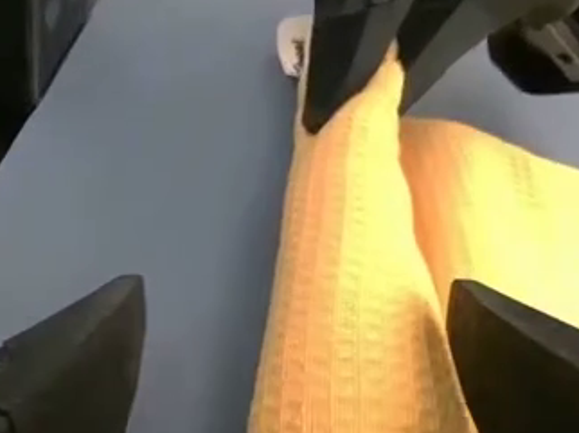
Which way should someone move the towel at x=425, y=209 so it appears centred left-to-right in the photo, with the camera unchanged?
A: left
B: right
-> A
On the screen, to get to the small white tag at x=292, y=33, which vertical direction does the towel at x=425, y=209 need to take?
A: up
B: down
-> A
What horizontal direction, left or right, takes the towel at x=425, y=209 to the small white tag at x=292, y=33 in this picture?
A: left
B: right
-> A
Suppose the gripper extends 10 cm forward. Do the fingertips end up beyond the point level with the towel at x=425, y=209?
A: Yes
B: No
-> A
